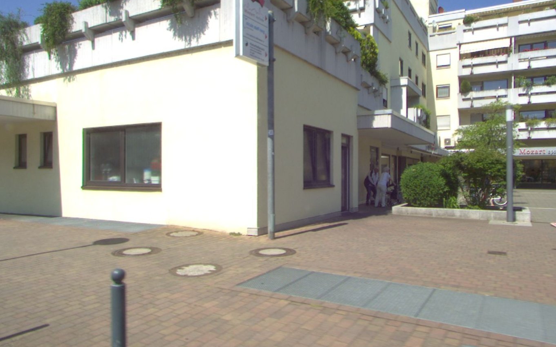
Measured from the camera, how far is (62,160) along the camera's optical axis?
1142cm

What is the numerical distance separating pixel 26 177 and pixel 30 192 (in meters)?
0.47

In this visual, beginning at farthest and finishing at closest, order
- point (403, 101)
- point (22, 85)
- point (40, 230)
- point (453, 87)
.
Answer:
point (453, 87) → point (403, 101) → point (22, 85) → point (40, 230)

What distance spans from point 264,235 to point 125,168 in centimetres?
429

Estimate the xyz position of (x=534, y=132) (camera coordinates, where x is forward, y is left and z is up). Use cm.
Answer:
(3084, -2025, 315)

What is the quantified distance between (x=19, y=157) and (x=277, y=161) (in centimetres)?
884

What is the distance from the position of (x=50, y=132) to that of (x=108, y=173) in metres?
2.73

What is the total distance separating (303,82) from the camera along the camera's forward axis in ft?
32.2

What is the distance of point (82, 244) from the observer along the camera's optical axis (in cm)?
734

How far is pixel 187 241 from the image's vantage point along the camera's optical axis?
7596 millimetres

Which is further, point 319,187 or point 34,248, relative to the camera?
point 319,187

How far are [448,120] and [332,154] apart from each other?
1105 inches

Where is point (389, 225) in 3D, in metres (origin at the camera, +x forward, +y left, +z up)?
(9.91, -2.80, -1.24)

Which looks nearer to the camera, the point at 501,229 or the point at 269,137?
the point at 269,137

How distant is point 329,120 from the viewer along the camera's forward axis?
11.2m

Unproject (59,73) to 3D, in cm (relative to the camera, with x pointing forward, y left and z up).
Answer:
(1147, 608, 269)

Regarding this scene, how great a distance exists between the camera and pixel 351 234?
8.30 meters

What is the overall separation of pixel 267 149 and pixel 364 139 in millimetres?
9260

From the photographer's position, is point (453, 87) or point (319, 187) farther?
point (453, 87)

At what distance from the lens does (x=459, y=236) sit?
8.01 metres

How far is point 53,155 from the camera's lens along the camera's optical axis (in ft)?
38.6

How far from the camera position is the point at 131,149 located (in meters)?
10.2

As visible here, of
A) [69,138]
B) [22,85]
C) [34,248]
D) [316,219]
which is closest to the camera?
[34,248]
